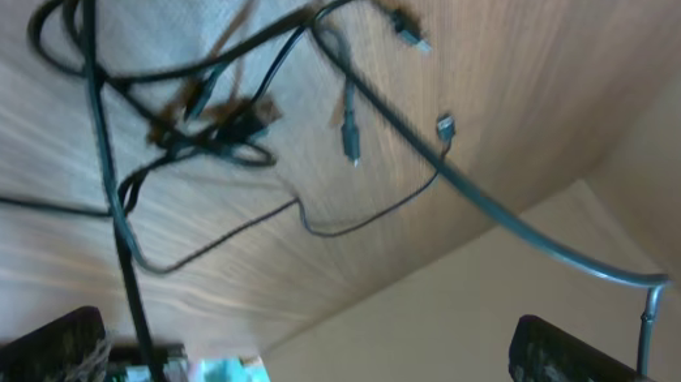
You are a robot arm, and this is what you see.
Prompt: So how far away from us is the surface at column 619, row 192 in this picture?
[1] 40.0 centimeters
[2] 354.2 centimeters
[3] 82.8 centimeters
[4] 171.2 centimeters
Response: [3] 82.8 centimeters

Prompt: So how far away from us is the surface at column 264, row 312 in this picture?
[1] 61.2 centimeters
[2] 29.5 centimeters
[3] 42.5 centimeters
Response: [1] 61.2 centimeters

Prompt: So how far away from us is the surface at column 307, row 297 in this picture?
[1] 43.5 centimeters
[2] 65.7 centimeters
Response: [2] 65.7 centimeters

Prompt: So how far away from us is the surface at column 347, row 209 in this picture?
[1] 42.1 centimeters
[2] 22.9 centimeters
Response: [1] 42.1 centimeters

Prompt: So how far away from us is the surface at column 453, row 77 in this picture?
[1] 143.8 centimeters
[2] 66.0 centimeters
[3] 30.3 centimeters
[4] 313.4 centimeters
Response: [3] 30.3 centimeters

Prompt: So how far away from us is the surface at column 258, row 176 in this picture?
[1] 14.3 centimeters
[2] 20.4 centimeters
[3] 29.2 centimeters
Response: [3] 29.2 centimeters

